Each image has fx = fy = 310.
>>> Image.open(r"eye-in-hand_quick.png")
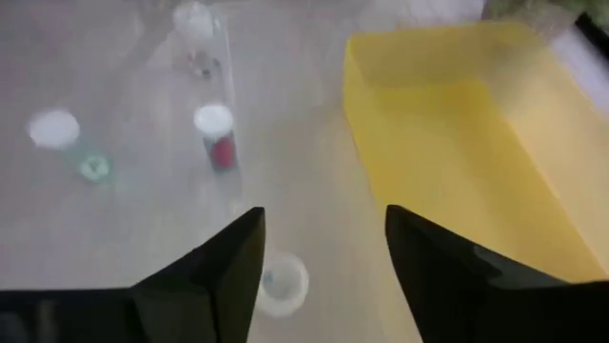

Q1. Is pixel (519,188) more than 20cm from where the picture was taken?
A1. yes

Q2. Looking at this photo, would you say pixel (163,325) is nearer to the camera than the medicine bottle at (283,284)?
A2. yes

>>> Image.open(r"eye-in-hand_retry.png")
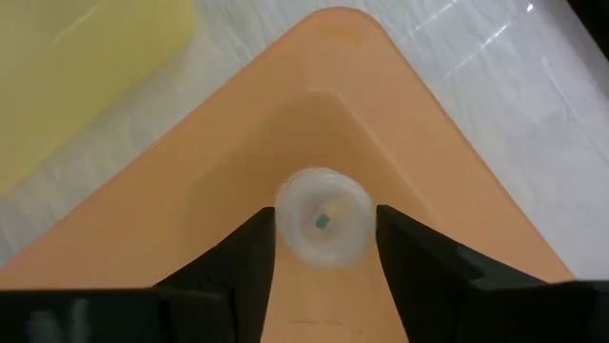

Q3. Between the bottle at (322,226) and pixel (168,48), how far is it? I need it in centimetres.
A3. 13.6

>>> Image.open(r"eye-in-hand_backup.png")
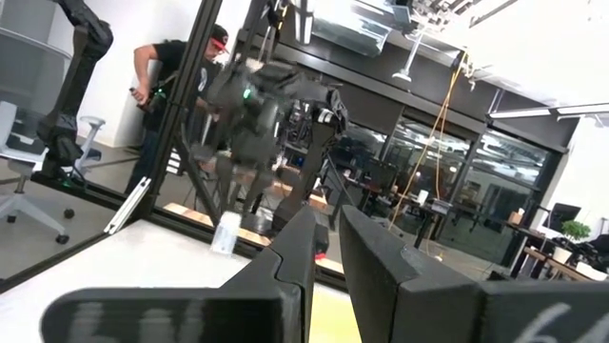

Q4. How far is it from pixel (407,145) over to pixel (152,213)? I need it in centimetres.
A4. 421.3

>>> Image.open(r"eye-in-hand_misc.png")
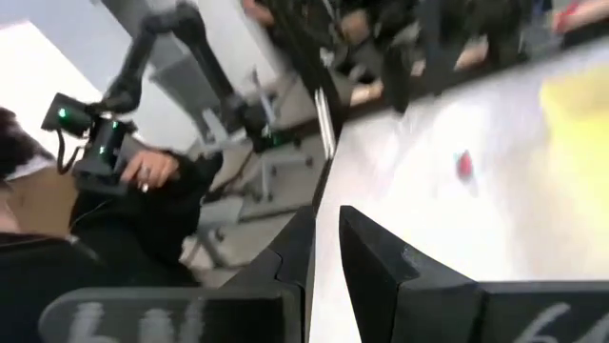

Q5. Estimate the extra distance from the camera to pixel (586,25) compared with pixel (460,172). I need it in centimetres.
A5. 9.5

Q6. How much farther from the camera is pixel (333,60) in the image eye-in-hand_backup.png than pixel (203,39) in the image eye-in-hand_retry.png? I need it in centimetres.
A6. 439.4

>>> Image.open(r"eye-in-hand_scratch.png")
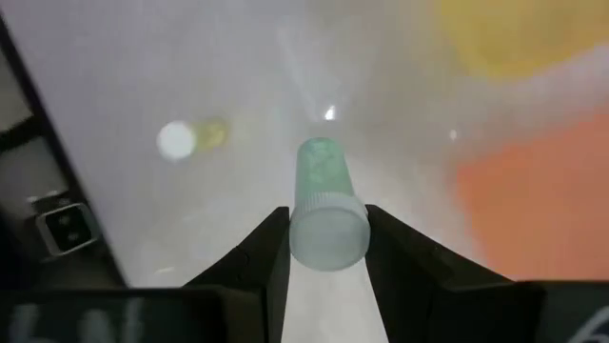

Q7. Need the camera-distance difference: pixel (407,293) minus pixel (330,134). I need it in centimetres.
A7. -19.1

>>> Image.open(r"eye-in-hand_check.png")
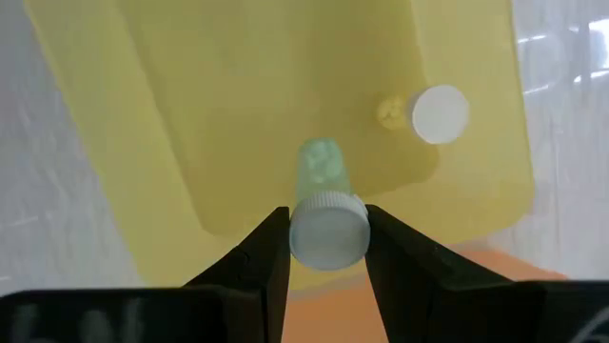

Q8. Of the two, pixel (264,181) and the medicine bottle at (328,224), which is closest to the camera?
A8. medicine bottle at (328,224)

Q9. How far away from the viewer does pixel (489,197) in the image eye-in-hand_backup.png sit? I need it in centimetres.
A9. 449.5

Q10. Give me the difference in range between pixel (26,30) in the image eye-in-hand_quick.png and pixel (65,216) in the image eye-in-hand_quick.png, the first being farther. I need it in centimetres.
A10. 8.7

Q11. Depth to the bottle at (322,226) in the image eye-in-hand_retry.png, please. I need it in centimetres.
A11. 15.2

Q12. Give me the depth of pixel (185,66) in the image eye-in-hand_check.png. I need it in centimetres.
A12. 18.8

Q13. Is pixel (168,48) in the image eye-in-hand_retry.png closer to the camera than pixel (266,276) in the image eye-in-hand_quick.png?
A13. yes

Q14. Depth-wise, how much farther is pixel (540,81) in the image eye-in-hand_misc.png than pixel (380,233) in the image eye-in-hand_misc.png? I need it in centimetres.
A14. 45.6

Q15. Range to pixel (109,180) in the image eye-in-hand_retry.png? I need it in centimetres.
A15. 17.9

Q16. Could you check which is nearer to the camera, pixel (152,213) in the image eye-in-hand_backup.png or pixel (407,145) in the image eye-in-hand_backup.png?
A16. pixel (152,213) in the image eye-in-hand_backup.png

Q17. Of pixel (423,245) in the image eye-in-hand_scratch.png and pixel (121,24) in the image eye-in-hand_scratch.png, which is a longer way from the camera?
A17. pixel (121,24) in the image eye-in-hand_scratch.png

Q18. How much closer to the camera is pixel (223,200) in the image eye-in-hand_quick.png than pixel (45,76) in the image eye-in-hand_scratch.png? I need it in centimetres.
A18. 7.9

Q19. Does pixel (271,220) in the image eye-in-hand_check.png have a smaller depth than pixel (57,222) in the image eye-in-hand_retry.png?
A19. yes

